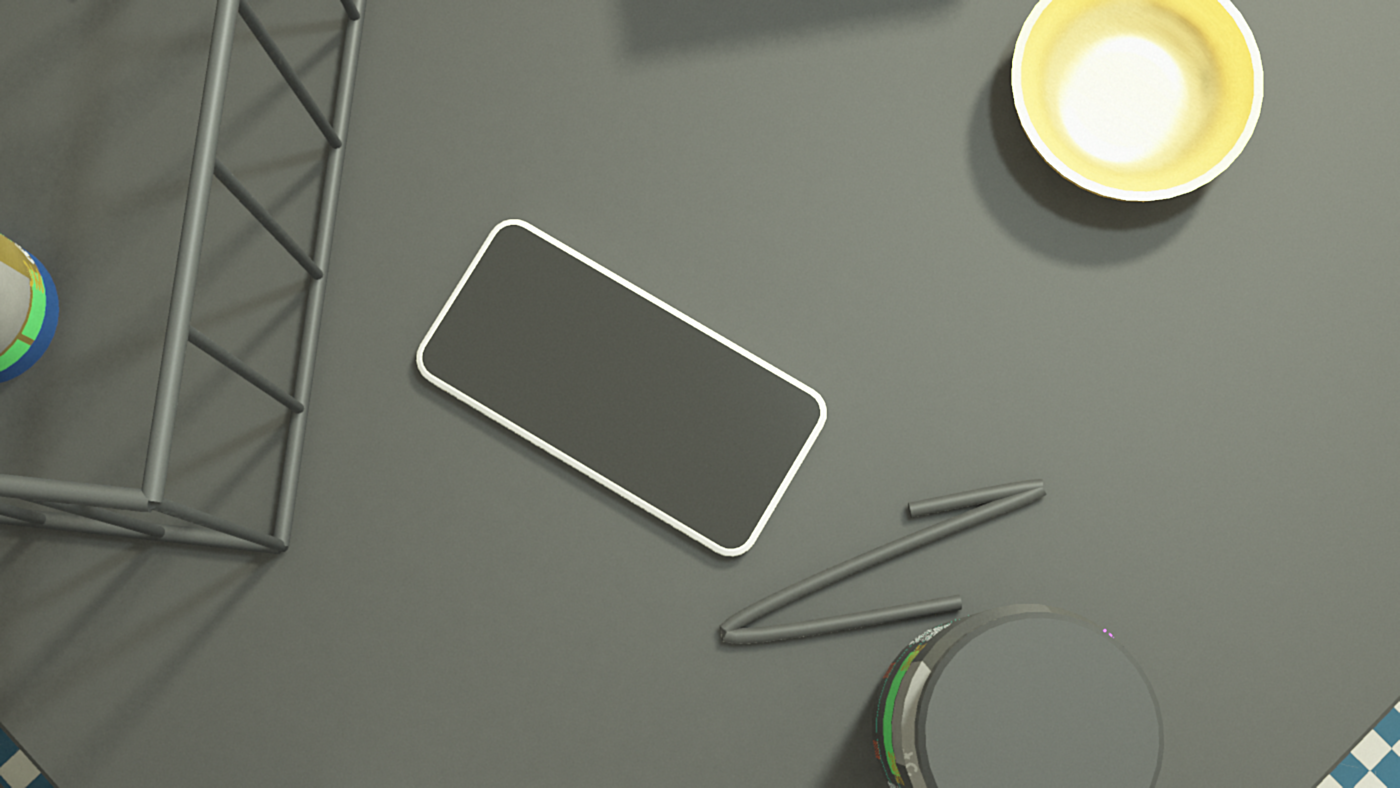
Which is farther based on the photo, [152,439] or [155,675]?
[155,675]

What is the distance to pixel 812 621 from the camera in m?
0.702

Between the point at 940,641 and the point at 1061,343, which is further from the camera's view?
the point at 1061,343

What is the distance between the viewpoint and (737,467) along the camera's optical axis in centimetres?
70.8

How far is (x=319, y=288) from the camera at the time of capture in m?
0.720

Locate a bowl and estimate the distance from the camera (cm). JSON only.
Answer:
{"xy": [1137, 92], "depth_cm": 73.4}

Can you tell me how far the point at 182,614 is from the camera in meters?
0.708

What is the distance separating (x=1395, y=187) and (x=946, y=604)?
0.788 ft

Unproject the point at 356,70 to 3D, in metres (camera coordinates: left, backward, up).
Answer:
(0.134, -0.736, 0.126)

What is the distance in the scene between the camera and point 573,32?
2.438ft

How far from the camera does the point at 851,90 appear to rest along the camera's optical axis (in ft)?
2.424

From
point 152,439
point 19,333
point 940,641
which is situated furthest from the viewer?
point 19,333

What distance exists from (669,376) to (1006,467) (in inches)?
5.21

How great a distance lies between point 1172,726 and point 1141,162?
0.215 meters

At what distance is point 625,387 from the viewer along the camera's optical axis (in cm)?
71.3

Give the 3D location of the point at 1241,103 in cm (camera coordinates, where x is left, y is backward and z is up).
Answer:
(-20.6, -71.6, 11.0)

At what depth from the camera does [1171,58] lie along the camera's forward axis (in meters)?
0.736

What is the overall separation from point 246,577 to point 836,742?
23.0cm
